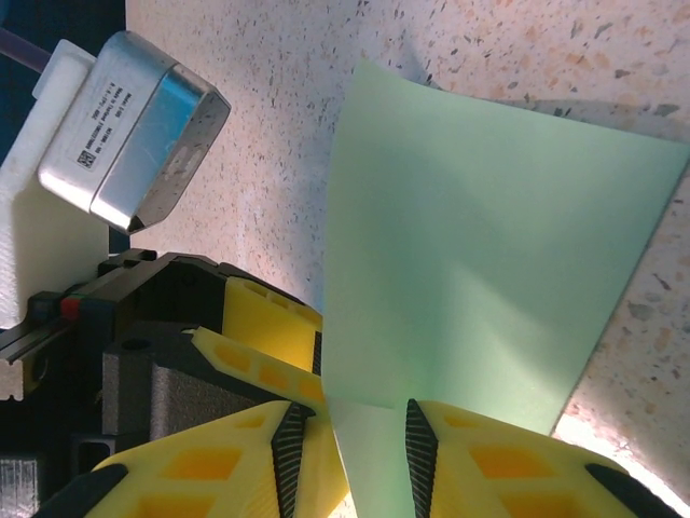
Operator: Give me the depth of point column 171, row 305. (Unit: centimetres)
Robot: 15.3 cm
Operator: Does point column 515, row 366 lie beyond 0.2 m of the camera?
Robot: No
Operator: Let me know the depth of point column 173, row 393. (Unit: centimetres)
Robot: 9.0 cm
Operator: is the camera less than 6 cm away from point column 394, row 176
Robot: No
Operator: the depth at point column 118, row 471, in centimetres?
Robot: 6.1 cm
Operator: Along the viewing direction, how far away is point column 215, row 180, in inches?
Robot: 11.6 in
